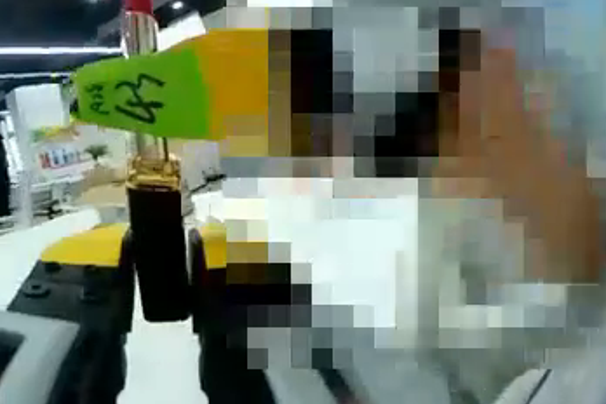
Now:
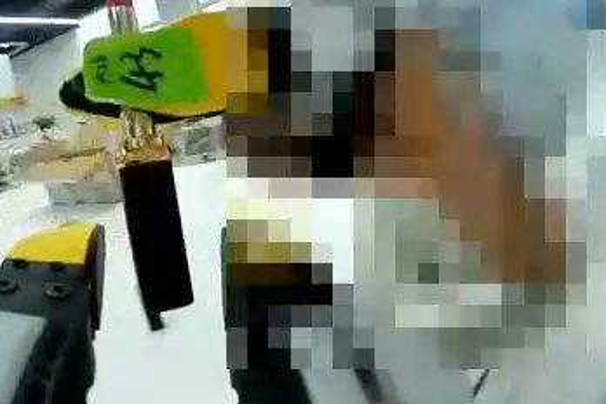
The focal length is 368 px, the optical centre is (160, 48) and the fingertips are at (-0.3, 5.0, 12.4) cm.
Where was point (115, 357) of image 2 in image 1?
[156, 367]
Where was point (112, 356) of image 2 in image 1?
[152, 363]
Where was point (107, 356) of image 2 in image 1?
[140, 361]
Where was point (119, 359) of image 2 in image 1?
[159, 368]
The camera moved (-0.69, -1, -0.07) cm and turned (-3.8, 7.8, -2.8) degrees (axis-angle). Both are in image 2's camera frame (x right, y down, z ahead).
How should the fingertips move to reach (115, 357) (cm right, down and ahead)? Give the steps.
In image 1: (156, 367)
Lens distortion: too large to triangulate
Depth by eye ≈ 23.7 cm
Right of the camera ≈ -4.0 cm
Down from the camera ≈ 27.3 cm
Offset = (right, down, depth) - fingertips = (-4.0, 27.3, 23.7) - (-0.3, 5.0, 12.4) = (-3.7, 22.3, 11.3) cm
Is that point where the fingertips would close? no
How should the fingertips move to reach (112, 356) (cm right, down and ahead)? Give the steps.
In image 1: (152, 363)
Lens distortion: too large to triangulate
Depth by eye ≈ 24.0 cm
Right of the camera ≈ -4.3 cm
Down from the camera ≈ 27.4 cm
Offset = (right, down, depth) - fingertips = (-4.3, 27.4, 24.0) - (-0.3, 5.0, 12.4) = (-4.0, 22.4, 11.6) cm
Is that point where the fingertips would close? no
